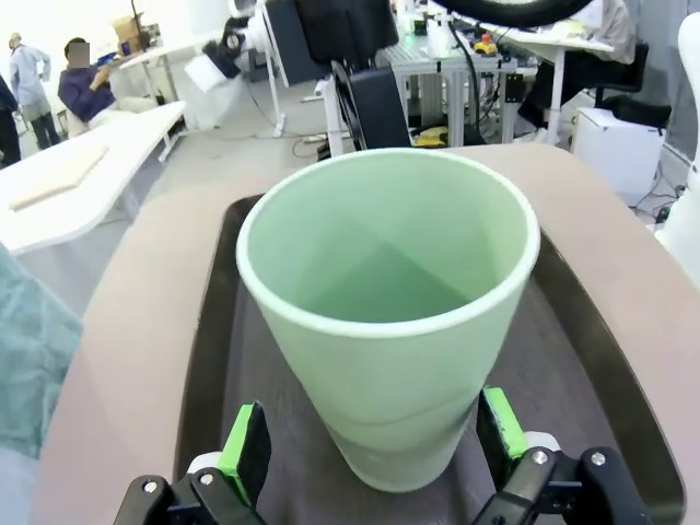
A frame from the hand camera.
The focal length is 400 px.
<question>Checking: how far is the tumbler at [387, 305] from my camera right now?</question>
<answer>16.1 centimetres</answer>
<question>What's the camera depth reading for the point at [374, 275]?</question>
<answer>15.2 centimetres</answer>
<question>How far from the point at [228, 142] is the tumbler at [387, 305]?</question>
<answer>310.2 centimetres</answer>
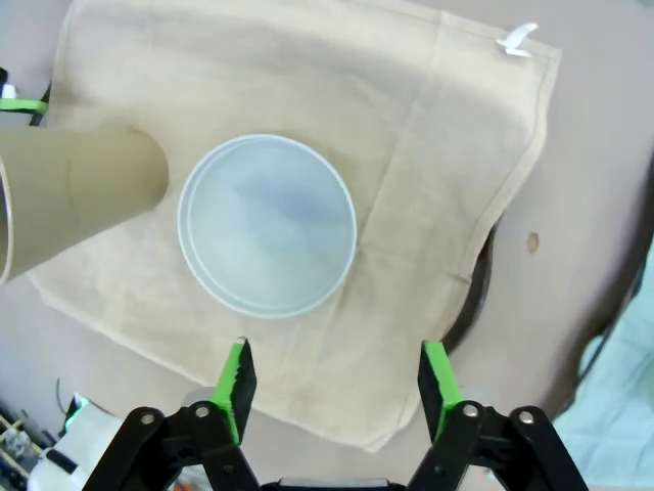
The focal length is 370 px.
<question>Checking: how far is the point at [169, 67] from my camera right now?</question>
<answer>24.8 centimetres</answer>
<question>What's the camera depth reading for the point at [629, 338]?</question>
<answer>24.7 centimetres</answer>
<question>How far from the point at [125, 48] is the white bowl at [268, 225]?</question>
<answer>19.9 centimetres</answer>
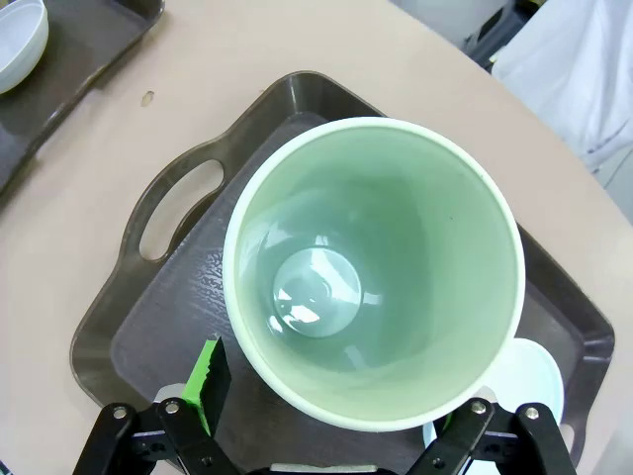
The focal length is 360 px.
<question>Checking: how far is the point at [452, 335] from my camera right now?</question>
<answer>11.1 centimetres</answer>
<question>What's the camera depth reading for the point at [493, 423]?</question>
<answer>8.7 centimetres</answer>
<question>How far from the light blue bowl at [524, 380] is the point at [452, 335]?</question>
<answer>15.5 centimetres</answer>
